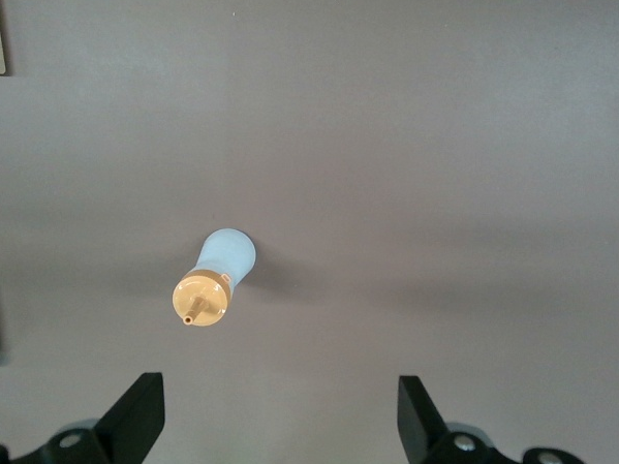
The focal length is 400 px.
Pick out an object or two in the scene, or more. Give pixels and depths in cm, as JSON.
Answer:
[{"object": "bottle", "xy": [217, 279], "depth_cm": 38.1}]

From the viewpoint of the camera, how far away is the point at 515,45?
463 mm

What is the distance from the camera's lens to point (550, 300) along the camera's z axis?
1.763ft

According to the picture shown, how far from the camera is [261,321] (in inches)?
22.00

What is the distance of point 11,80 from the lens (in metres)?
0.490

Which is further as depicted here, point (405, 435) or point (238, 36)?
point (238, 36)

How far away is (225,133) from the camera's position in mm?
497

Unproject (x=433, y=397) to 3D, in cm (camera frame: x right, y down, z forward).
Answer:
(18.2, 24.3, 58.0)

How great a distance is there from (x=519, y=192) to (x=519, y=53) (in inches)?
6.49

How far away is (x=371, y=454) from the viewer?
609 millimetres

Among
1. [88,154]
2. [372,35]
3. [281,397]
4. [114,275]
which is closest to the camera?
[372,35]

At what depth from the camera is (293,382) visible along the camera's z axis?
1.907 feet

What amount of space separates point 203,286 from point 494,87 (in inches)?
15.85

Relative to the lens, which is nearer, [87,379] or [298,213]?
[298,213]

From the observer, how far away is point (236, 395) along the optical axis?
590 millimetres

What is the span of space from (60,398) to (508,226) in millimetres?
695

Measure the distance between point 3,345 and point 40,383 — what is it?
78 millimetres

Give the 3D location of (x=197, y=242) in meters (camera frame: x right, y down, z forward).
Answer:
(-0.149, 0.014, 0.533)
